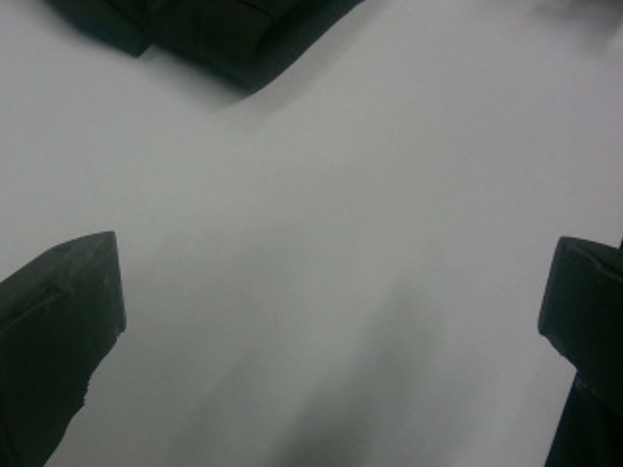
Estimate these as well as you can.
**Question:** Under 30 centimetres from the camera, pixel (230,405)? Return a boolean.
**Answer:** True

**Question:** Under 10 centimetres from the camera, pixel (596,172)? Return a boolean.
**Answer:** False

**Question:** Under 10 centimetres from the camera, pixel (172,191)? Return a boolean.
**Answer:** False

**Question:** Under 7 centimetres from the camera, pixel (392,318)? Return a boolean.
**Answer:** False

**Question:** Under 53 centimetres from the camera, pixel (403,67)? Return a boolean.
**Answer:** True

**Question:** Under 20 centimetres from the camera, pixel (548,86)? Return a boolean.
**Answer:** False

